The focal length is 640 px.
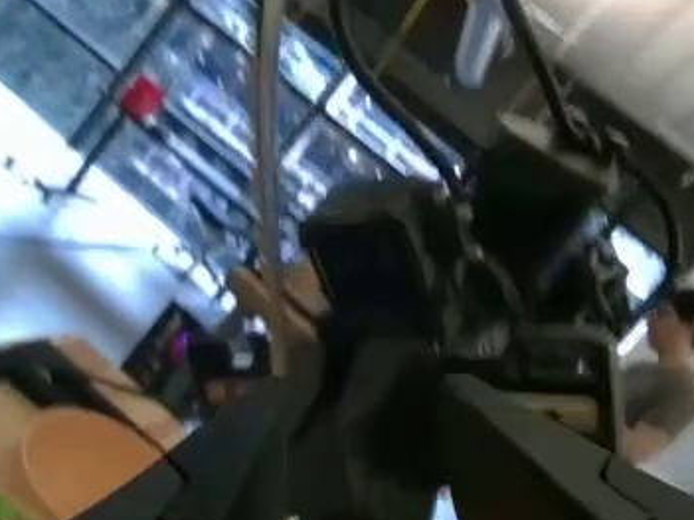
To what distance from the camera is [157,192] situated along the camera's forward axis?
4.456 meters

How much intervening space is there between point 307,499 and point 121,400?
56.3 cm

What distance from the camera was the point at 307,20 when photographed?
15.299ft

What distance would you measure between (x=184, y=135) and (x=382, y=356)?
447.9 centimetres

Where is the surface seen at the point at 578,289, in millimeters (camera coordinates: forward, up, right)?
(327, -15, 116)

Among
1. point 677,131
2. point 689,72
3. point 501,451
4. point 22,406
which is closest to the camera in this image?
point 501,451

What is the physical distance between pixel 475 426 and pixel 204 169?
4.562 metres

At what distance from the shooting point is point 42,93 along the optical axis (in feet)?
14.413

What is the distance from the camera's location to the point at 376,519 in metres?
0.209

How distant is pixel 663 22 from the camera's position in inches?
141.73

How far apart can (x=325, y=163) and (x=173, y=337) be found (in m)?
2.465

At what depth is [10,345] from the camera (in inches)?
24.22

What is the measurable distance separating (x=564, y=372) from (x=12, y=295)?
9.398ft

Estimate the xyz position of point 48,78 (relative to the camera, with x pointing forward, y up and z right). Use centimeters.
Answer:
(439.8, 126.3, -207.8)

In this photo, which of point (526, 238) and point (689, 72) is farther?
point (689, 72)

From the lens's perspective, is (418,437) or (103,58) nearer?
(418,437)

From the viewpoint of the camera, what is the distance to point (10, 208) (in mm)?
3471

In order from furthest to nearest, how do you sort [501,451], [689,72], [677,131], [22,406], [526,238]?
[677,131]
[689,72]
[22,406]
[526,238]
[501,451]

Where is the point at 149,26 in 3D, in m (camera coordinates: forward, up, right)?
(4.486, 1.629, -1.388)

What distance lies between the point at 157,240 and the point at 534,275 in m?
4.407

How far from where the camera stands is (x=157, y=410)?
0.751 m

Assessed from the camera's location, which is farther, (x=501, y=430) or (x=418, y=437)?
(x=418, y=437)

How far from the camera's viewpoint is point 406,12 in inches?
179.96
